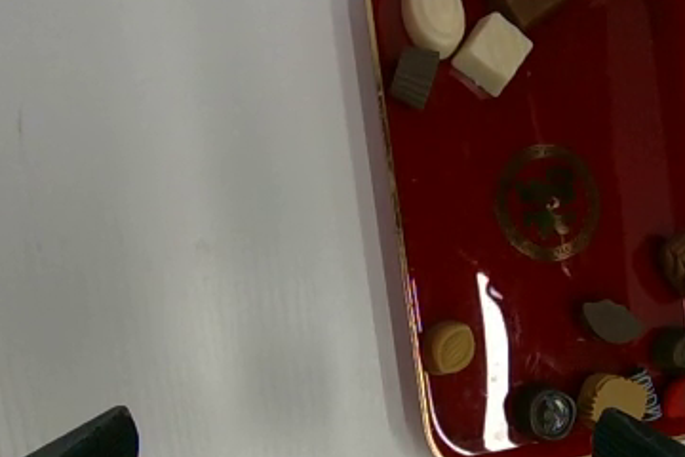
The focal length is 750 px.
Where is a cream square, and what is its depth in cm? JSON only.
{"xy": [495, 50], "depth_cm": 32.2}
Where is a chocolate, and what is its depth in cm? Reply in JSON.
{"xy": [419, 61], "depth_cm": 31.6}
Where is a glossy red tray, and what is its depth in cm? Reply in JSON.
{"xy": [604, 113], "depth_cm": 35.4}
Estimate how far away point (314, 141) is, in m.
0.319
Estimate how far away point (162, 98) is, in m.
0.302
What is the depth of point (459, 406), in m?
0.335
